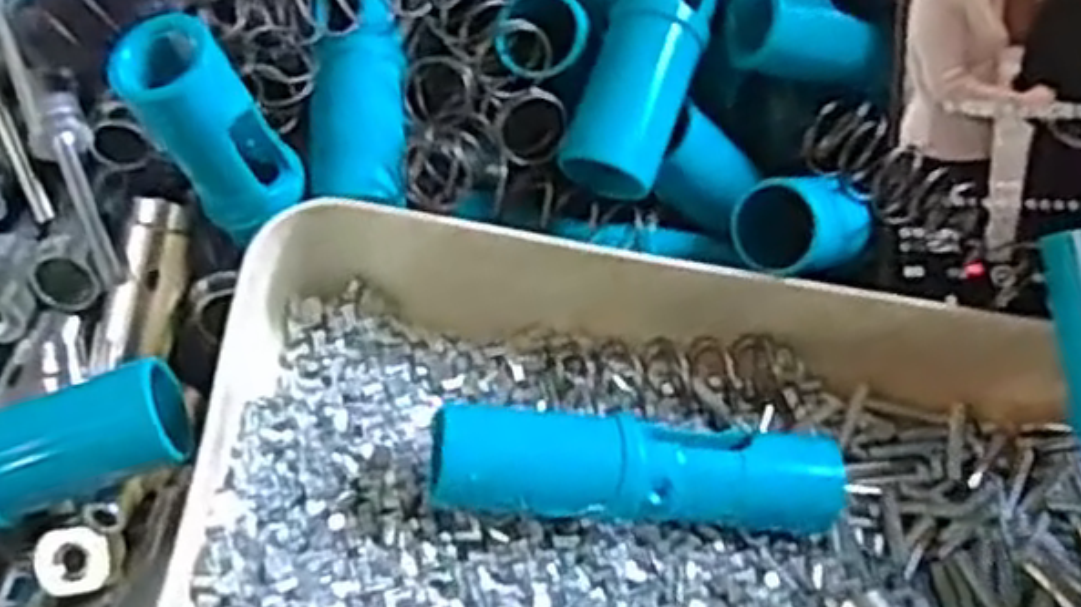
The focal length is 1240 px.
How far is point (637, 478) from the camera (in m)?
0.346
